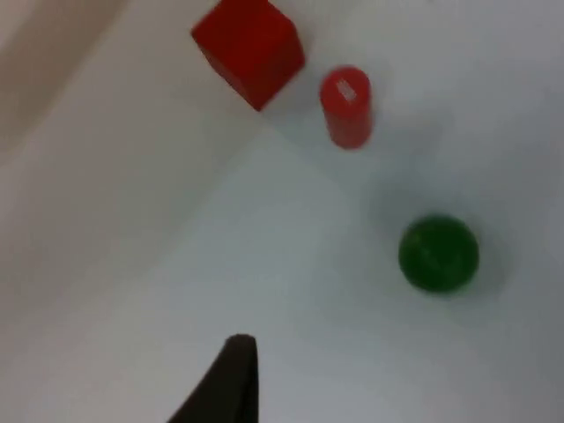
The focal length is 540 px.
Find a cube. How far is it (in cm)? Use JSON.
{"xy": [248, 50], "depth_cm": 32.2}
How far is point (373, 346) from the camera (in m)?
0.329
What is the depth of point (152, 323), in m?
0.350
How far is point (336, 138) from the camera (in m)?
0.341
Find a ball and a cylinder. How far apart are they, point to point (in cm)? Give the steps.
Ball: pixel (437, 254), depth ≈ 29.9 cm
Cylinder: pixel (345, 107), depth ≈ 29.7 cm
Offset in the image plane ≈ 9.6 cm
Depth offset = 29.9 - 29.7 = 0.2 cm
Straight-line distance = sqrt(offset in the image plane^2 + depth offset^2) = sqrt(9.6^2 + 0.2^2) = 9.6 cm
